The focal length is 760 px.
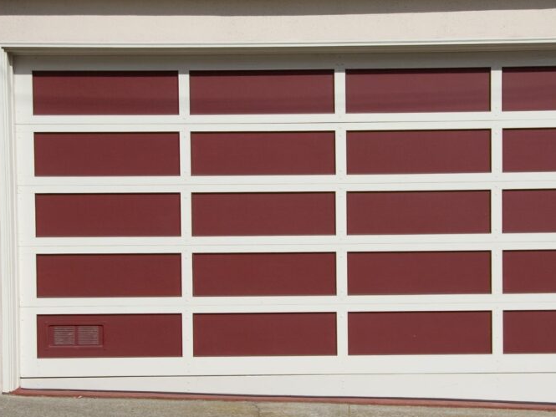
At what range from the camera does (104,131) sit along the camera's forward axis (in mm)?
5543

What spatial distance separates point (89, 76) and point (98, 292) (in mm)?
1556

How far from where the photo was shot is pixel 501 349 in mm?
5386

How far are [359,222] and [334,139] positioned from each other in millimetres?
624

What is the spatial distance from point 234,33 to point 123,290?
2002 millimetres

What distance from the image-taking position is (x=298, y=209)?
216 inches

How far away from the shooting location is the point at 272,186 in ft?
18.0

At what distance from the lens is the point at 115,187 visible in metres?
5.53

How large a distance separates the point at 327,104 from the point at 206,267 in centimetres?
147

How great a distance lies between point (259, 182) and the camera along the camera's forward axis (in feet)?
18.0

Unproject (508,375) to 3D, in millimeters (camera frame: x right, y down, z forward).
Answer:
(1663, 1207, 5387)

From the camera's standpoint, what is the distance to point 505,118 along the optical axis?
537cm

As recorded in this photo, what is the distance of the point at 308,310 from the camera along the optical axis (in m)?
5.48

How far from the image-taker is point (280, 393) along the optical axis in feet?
18.0

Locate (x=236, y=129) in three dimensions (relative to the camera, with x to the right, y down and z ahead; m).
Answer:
(-0.30, -0.57, 5.49)

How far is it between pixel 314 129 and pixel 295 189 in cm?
45

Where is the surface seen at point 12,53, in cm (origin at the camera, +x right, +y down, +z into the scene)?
(-188, -110, 551)

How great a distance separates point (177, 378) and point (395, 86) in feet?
8.64
